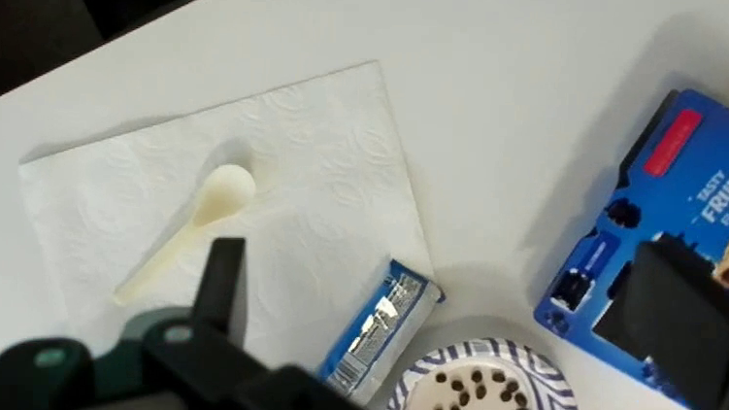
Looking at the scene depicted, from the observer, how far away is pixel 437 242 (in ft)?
1.801

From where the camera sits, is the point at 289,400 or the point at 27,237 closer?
the point at 289,400

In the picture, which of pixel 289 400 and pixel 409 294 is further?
pixel 409 294

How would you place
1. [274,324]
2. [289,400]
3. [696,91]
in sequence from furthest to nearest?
[274,324] → [696,91] → [289,400]

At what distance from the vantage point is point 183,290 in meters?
0.543

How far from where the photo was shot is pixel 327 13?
1.678ft

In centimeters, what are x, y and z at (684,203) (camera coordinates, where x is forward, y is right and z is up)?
(50.4, 21.5, 0.1)

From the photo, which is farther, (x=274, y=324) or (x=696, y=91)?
(x=274, y=324)

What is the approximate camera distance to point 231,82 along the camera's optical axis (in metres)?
0.516

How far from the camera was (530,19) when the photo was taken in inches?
20.50

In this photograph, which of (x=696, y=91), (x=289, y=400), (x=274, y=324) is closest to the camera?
(x=289, y=400)

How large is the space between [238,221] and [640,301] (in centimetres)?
40.5

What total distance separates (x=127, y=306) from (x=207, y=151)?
13.9 cm

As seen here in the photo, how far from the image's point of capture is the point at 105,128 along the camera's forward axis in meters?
0.516

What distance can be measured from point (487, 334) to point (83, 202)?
0.327m

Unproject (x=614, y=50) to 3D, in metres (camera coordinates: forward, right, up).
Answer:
(0.528, 0.179, 0.112)

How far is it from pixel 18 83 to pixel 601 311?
3.507 ft

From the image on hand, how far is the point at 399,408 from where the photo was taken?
53.8cm

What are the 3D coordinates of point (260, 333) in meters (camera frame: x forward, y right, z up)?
(0.554, -0.082, -0.101)

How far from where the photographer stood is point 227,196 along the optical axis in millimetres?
530

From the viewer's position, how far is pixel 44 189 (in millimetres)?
520

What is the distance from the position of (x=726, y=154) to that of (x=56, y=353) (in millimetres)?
491

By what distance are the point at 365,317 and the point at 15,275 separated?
0.895ft
